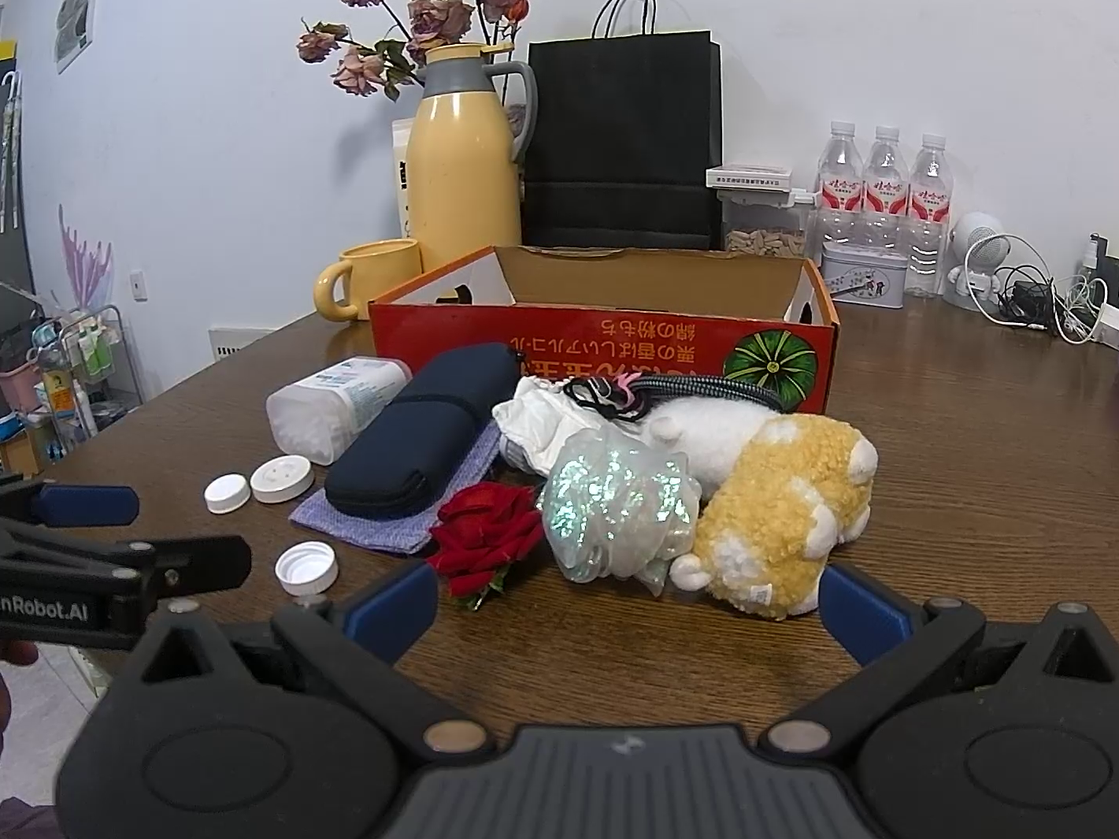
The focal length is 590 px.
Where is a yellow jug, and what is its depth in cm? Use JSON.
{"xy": [464, 158], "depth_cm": 60.2}
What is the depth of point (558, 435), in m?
0.284
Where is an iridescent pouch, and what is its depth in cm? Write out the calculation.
Position in the image: (617, 501)
Endpoints: (546, 482), (690, 544)
Size in the image = √((690 - 546)² + (544 - 482)²) = 157 px
Actual size ≈ 6.1 cm
Depth = focal length · actual size / size in the image = 590 · 6.1 / 157 = 22.9 cm
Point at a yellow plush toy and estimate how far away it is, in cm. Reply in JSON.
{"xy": [787, 513], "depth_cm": 20.9}
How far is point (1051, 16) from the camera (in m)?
0.510
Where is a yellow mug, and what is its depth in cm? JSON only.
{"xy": [369, 280], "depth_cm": 59.0}
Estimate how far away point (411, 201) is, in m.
0.637
